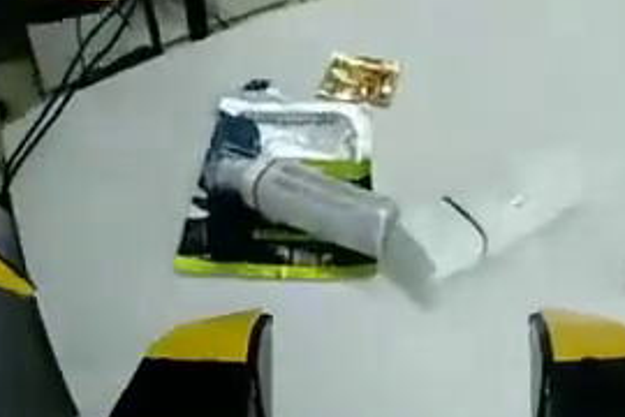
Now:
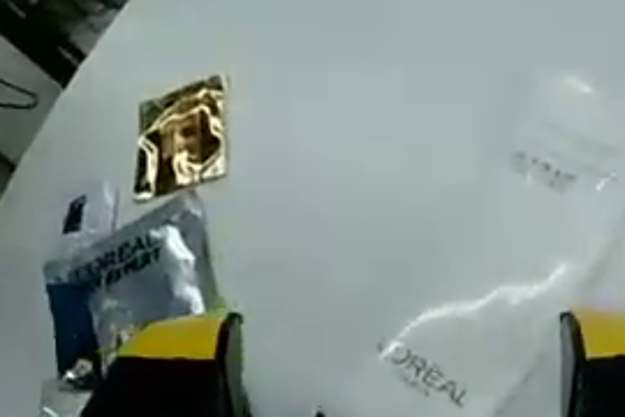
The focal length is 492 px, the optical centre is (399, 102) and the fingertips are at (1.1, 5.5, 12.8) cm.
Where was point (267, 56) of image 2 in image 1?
[429, 69]
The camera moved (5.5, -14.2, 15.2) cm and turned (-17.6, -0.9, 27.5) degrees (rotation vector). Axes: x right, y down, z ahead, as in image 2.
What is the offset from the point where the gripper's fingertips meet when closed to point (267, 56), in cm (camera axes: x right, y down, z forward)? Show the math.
Match in image 1: (429, 69)
Lens distortion: small
Corrected for the turn = (429, 69) rotated by (17.6, 0.9, -27.5) degrees = (381, -98)
Shift in y = -98 − 56 = -154 px
Pixels from centre = -98 − 102 = -200 px
Depth = (focal length × move down − pixels from centre × move ahead) / shift = (492 × (-14.2) − (-200) × 15.2) / (-154) = (-6986.4 − (-3040)) / (-154) = -3946.4 / (-154) = 25.6 cm
Right of the camera ≈ -7.1 cm
Down from the camera ≈ -2.5 cm
From the fingertips = (right, down, depth) − fingertips = (-7.1, -2.5, 25.6) − (1.1, 5.5, 12.8) = (-8.2, -8.0, 12.8) cm
Is that point where the fingertips would close? no
